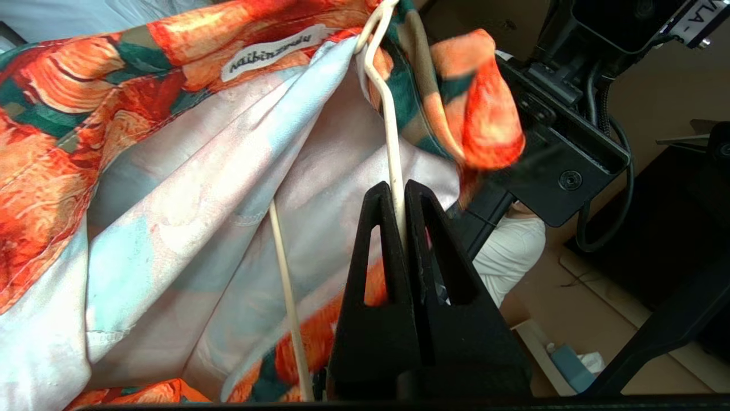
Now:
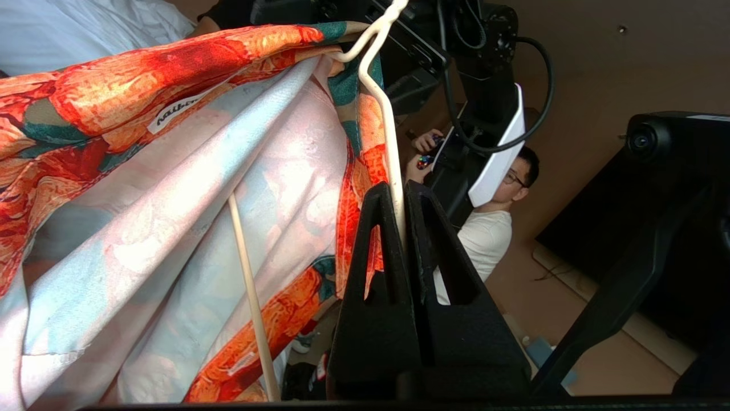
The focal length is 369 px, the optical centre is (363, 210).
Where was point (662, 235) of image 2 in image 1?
out of view
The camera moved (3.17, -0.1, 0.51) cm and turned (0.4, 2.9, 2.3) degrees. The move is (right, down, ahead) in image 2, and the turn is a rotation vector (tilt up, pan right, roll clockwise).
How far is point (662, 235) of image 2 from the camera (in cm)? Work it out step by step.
Match in image 1: out of view, so can't triangulate
Estimated depth ≈ 21.6 cm
